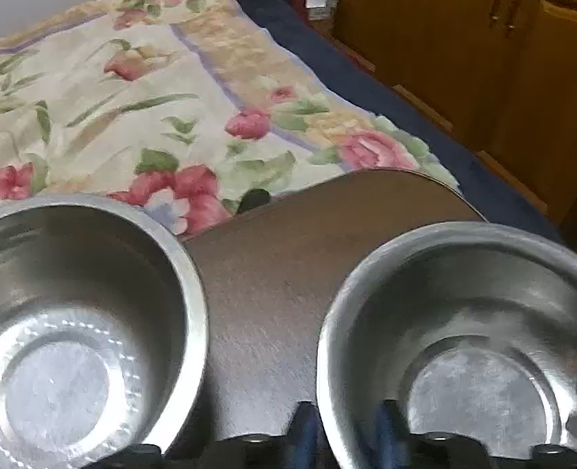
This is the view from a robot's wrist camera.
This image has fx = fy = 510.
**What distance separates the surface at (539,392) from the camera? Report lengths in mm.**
184

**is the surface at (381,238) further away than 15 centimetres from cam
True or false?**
true

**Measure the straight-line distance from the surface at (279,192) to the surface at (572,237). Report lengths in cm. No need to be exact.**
98

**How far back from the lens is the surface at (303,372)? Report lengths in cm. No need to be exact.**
19

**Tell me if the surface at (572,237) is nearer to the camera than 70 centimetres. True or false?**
false

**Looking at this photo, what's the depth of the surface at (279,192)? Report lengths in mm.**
667

